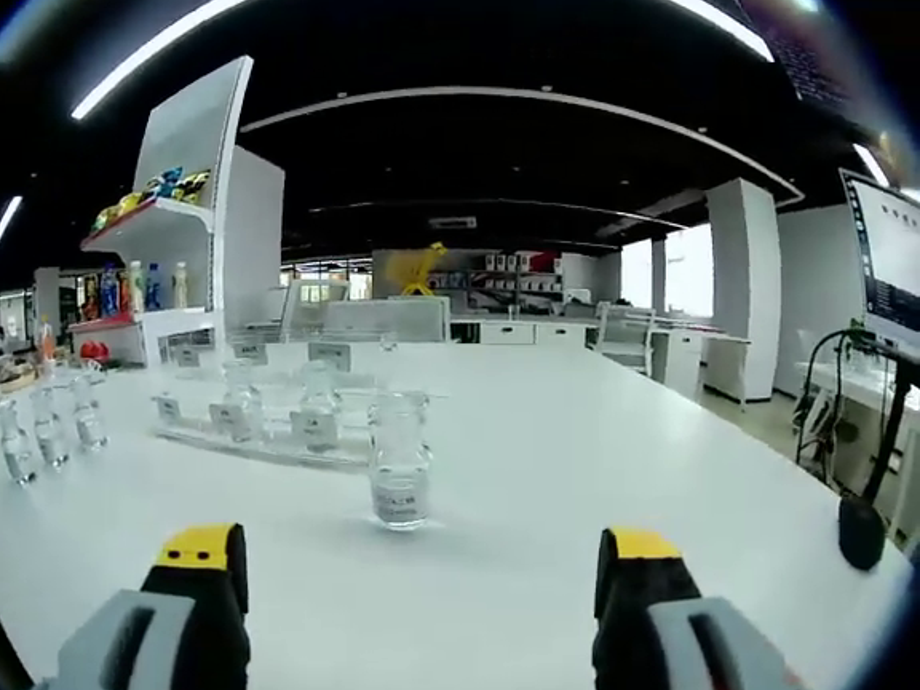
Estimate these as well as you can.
Query: Tell me if the bottle at (x=400, y=460) is wider than 2.9 centimeters.
Result: Yes
Query: Find the depth of the bottle at (x=400, y=460). Answer in cm. Tell me briefly.
Result: 21.3 centimeters from the camera.
